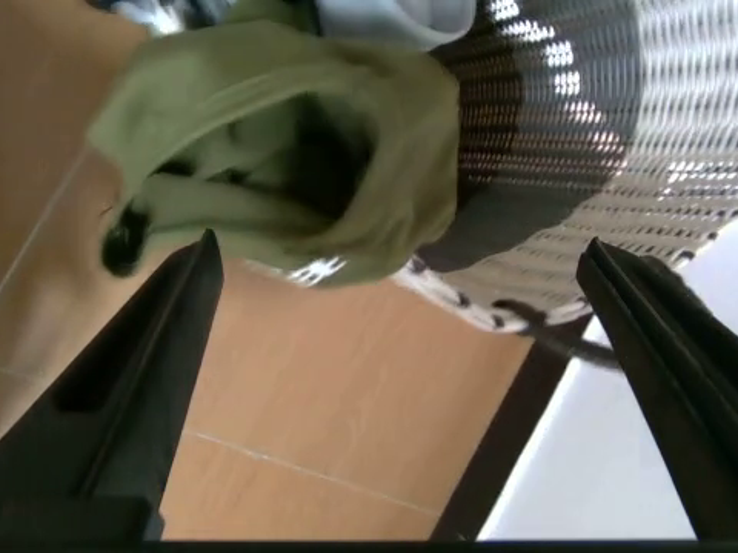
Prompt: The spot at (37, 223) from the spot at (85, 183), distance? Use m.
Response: about 0.070 m

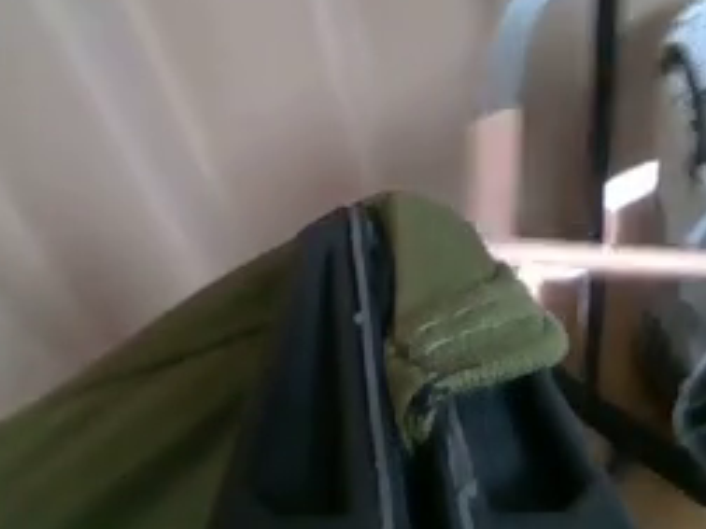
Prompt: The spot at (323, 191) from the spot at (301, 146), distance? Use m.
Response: about 0.077 m

